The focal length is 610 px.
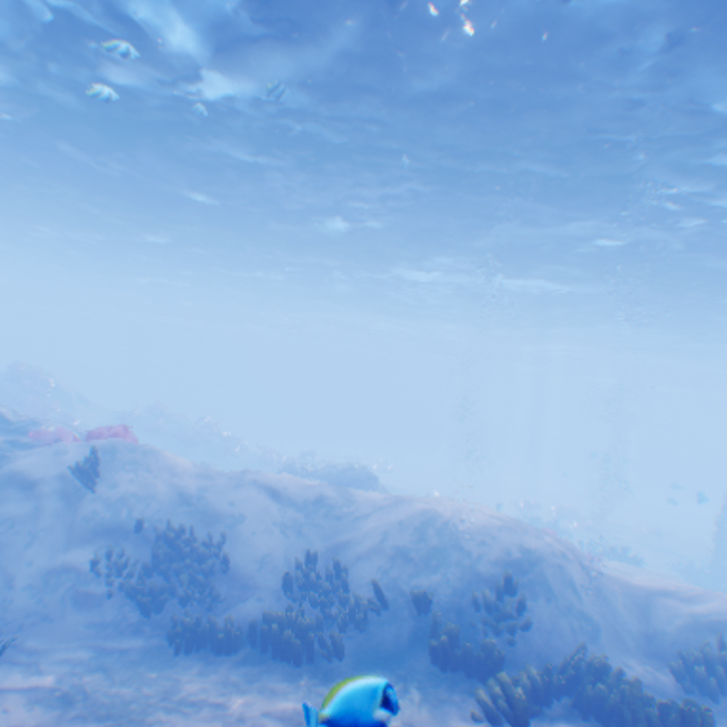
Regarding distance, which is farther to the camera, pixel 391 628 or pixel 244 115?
pixel 244 115

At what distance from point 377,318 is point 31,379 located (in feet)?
98.3

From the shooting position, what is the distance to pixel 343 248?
30.9 m

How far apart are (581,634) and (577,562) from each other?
1.63 metres

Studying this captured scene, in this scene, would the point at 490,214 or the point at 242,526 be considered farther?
the point at 490,214

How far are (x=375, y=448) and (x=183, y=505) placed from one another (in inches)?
2295

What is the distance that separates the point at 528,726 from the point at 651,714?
1.56 m

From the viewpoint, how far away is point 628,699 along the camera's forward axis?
844cm

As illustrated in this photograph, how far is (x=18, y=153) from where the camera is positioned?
74.1 ft

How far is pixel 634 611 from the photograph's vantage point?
12.3 m

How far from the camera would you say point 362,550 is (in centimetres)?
1269

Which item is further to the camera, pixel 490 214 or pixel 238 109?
pixel 490 214

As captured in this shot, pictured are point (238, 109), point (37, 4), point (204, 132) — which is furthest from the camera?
point (204, 132)

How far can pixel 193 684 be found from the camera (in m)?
9.10

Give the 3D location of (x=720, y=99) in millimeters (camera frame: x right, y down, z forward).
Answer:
(7555, -5641, 13735)

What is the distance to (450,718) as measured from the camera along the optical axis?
27.9 feet

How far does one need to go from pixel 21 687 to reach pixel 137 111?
1525 cm

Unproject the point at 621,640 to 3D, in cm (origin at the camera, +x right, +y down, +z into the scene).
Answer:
(464, 506, 1156)

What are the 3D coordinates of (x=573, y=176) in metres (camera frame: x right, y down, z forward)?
(6.12, -5.54, 18.61)

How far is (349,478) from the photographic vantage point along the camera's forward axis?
2475 centimetres

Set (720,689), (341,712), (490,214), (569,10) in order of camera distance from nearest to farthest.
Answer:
1. (341,712)
2. (720,689)
3. (569,10)
4. (490,214)

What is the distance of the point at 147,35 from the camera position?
44.3 feet

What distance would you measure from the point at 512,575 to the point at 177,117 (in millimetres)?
15241
